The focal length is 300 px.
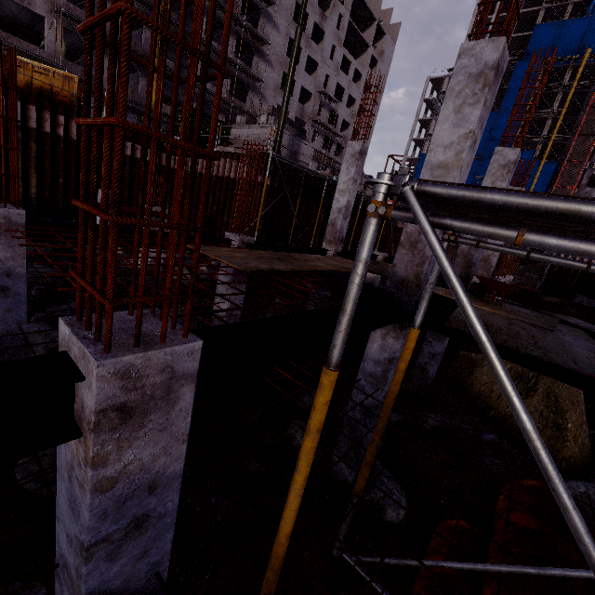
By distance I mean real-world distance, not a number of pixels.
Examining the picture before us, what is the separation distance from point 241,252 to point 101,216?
499 centimetres

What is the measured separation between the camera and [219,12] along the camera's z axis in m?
32.0

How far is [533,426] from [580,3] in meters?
87.6

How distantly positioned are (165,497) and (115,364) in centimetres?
127

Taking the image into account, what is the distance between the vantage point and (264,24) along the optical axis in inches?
1351

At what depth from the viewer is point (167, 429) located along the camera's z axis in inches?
76.7

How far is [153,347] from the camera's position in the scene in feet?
5.61

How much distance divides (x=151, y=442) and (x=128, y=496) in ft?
1.26

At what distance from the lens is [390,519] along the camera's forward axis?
19.7 ft

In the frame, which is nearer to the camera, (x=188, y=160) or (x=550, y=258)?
(x=550, y=258)

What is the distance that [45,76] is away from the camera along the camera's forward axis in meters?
14.1

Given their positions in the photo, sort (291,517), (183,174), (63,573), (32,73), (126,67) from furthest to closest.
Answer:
(32,73)
(63,573)
(291,517)
(183,174)
(126,67)

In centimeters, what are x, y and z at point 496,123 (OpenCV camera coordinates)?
(3699, -3234, 5519)

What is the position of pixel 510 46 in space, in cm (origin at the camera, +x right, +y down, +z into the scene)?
(4343, -5100, 6056)

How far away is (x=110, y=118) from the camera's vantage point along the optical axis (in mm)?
1242

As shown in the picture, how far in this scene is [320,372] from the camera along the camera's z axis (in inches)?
320

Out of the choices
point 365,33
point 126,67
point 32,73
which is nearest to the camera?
point 126,67

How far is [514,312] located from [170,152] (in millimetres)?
7371

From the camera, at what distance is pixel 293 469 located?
7090 millimetres

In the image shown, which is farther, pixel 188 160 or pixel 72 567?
pixel 188 160

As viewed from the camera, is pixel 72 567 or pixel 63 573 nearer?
pixel 72 567

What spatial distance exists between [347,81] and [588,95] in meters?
39.5

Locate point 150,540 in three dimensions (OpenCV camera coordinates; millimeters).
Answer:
(-1079, 1780, 2178)
